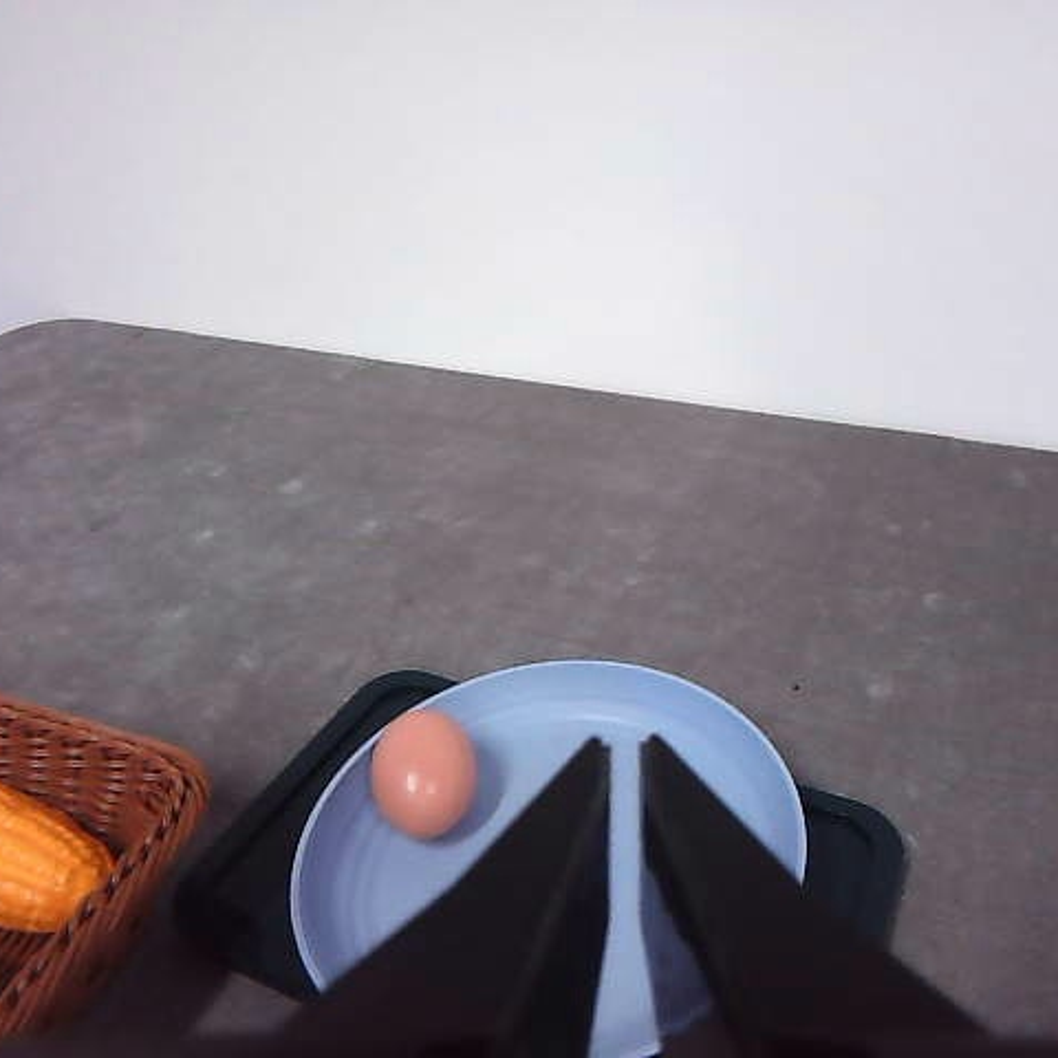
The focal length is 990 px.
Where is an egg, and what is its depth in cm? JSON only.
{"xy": [422, 772], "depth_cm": 40.9}
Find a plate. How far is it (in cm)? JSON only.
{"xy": [735, 772], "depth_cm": 43.0}
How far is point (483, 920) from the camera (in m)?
0.079
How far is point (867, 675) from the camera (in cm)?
51.5
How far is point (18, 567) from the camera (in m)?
0.616
